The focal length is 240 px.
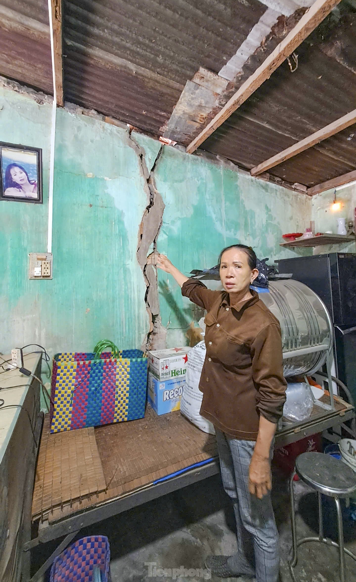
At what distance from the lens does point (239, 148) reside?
2.37 m

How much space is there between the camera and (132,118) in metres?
2.00

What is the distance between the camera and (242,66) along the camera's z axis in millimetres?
1488

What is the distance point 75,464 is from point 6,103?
233cm

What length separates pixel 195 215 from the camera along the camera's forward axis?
2.38 m

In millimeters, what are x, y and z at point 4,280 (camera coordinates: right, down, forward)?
(-1187, -75, 1642)

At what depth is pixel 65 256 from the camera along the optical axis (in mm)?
1821

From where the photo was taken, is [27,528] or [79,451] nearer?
[27,528]

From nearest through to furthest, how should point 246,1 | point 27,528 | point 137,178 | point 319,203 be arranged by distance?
1. point 27,528
2. point 246,1
3. point 137,178
4. point 319,203

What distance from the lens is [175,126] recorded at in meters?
2.05

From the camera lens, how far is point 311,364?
6.39ft

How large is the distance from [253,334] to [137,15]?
171 cm

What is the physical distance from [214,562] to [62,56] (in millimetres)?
3075

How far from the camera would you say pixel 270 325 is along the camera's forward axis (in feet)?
3.46

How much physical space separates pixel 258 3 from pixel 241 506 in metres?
2.48

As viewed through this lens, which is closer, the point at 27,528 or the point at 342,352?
the point at 27,528

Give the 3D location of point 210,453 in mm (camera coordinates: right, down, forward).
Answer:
(186, 934, 1383)

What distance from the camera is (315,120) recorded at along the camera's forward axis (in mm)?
1959

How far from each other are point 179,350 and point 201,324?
0.94 ft

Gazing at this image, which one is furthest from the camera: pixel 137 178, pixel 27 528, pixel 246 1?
pixel 137 178

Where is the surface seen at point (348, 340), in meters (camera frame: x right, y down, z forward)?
(1.60, 0.46, 2.25)

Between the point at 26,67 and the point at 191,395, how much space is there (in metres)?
2.42

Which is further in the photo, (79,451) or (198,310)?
(198,310)
